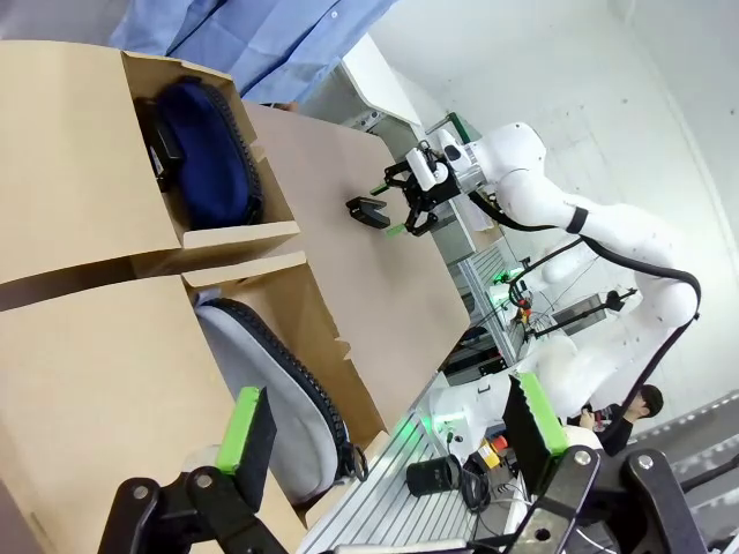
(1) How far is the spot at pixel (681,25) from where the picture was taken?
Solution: 7.2 ft
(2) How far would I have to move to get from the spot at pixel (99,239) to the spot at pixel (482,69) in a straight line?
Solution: 12.0 ft
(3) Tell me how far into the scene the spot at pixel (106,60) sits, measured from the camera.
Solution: 1.0 ft
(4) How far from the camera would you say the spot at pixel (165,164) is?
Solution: 1.4 ft
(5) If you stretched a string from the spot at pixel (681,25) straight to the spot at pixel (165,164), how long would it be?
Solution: 12.4 ft
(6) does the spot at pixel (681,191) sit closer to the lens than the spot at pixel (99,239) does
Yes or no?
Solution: no
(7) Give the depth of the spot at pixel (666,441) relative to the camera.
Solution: 9.9 ft
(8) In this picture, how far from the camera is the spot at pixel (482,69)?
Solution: 10.5 ft
